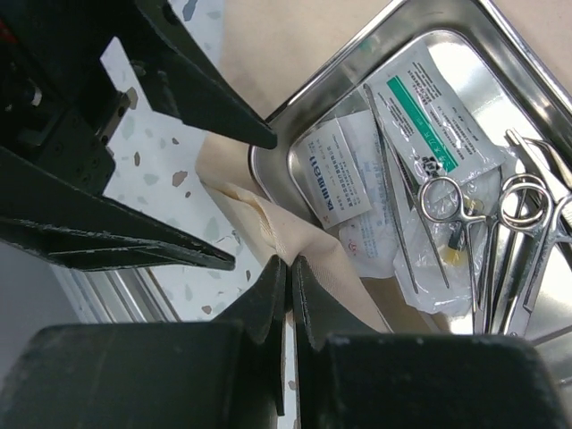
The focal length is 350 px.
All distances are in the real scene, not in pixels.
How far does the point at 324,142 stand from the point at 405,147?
5.2 centimetres

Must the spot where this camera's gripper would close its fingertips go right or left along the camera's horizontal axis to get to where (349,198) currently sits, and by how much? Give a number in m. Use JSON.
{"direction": "right", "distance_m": 0.038}

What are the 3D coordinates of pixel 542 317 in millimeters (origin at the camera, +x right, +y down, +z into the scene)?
(148, 58, 206)

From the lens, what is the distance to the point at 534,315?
0.682 feet

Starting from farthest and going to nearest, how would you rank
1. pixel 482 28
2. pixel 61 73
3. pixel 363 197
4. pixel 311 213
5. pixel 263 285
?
pixel 311 213, pixel 363 197, pixel 482 28, pixel 61 73, pixel 263 285

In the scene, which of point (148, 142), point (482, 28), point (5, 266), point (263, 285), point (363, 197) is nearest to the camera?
point (263, 285)

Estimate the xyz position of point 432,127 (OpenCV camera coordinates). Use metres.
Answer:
(0.085, -0.056, 0.213)

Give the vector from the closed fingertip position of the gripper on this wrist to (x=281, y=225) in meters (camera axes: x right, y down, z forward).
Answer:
(-0.003, -0.016, -0.009)

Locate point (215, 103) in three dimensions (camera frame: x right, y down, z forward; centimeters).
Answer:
(-4.0, -6.0, 18.0)

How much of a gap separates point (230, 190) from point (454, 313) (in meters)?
0.165

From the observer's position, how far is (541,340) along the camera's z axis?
0.681 ft

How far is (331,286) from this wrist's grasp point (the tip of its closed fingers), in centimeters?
2.6

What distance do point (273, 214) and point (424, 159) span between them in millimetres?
121

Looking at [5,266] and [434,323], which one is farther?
[5,266]

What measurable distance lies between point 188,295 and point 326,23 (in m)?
0.256

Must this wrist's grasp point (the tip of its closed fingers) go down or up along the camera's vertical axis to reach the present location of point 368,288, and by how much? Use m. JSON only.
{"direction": "down", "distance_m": 0.030}

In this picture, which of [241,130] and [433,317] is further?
[433,317]

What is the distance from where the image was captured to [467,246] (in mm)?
214

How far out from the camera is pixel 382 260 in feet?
0.794

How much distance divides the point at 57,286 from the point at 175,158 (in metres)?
0.242

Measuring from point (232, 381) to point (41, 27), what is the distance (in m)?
0.153

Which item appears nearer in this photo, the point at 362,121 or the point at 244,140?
the point at 244,140

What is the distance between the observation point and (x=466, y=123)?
20.6 centimetres

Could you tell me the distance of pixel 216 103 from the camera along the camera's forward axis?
0.179m

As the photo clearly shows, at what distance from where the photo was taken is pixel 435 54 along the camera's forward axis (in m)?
0.216

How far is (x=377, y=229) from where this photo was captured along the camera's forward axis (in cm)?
23.4

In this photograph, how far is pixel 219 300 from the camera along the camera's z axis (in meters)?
0.313
